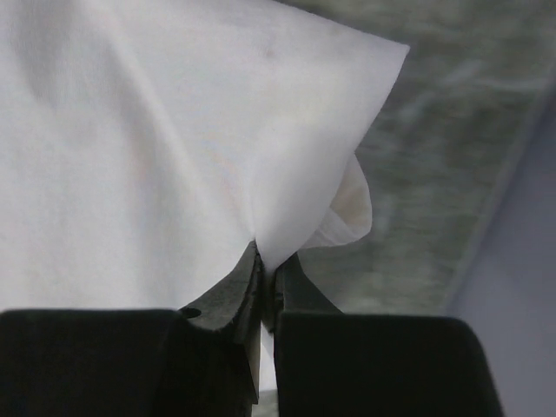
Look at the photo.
The camera is separated from the point at <362, 263> by 0.212 meters.
The vector from the point at <362, 263> to the point at <278, 142> has a length of 0.100 meters.
The distance separating the point at <294, 297> and the point at <101, 170> is roughly 0.140 meters.
The distance from the camera to the point at <101, 170> is 0.176 meters.
The distance between the lens and the point at <369, 179> is 0.182 meters.
